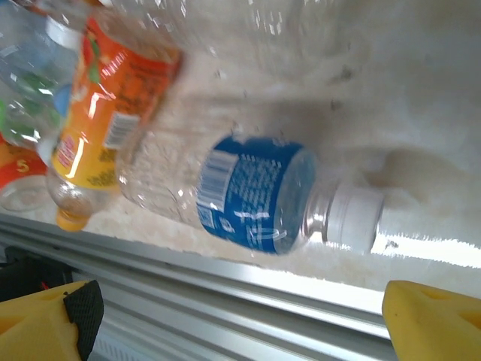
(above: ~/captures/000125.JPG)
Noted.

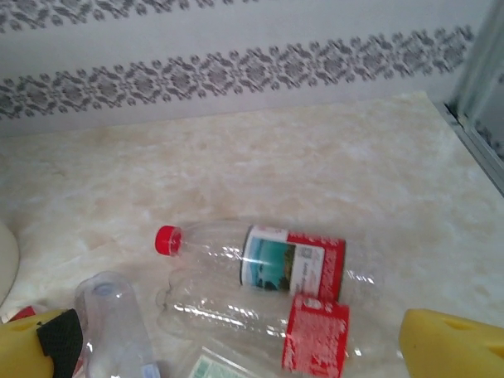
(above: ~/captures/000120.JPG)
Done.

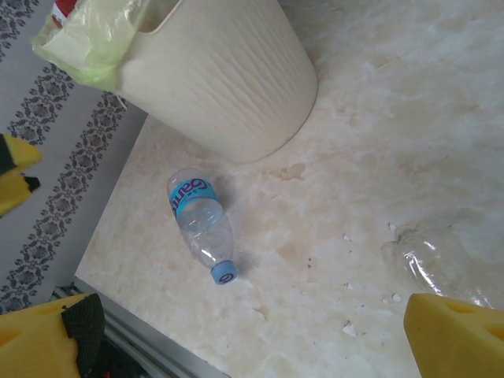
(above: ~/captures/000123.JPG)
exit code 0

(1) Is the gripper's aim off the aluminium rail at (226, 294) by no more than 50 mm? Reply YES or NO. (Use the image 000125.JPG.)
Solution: NO
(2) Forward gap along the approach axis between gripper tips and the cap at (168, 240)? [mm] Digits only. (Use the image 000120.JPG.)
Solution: 218
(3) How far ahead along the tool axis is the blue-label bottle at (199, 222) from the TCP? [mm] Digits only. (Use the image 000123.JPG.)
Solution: 301
